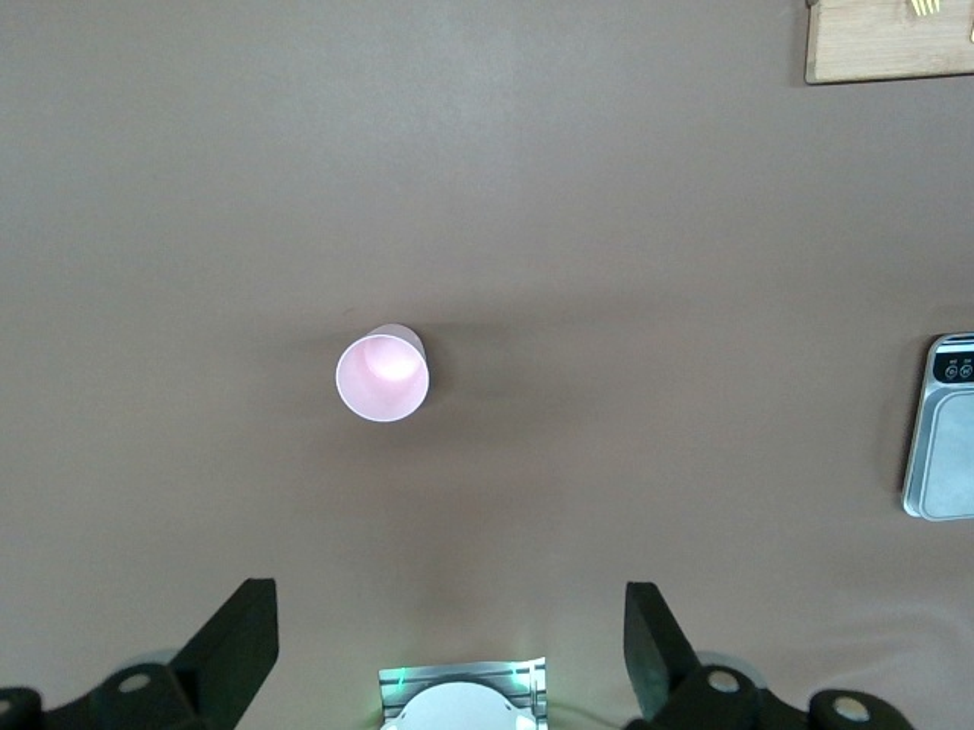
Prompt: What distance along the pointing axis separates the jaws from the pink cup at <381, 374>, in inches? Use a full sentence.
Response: In the gripper's forward direction, the gap from the tips to the pink cup at <381, 374> measures 15 inches.

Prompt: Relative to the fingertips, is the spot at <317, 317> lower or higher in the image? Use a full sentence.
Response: The spot at <317, 317> is higher in the image.

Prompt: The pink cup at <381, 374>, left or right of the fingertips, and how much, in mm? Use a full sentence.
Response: Measured left/right from the fingertips, the pink cup at <381, 374> sits 94 millimetres to the left.

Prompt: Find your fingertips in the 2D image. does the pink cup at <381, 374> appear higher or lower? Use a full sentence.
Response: The pink cup at <381, 374> is higher in the 2D image.

